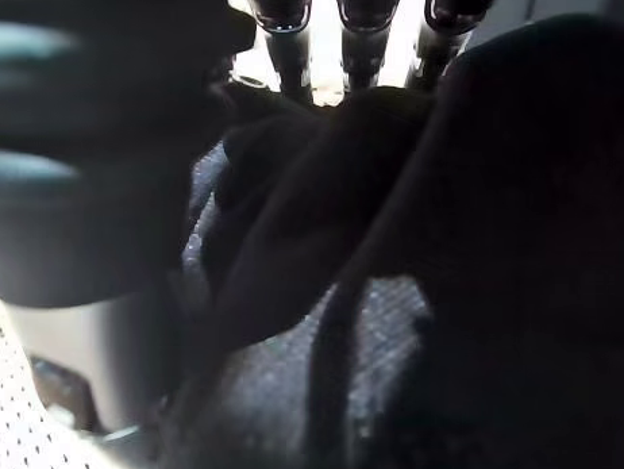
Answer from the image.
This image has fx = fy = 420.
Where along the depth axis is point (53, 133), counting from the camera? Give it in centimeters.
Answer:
approx. 5.2 centimeters
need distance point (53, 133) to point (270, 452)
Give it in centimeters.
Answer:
approx. 5.1 centimeters
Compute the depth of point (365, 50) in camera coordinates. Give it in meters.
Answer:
approx. 0.120 meters
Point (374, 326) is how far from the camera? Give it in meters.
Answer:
approx. 0.069 meters
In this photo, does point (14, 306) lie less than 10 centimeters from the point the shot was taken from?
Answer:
yep
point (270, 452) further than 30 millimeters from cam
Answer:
yep
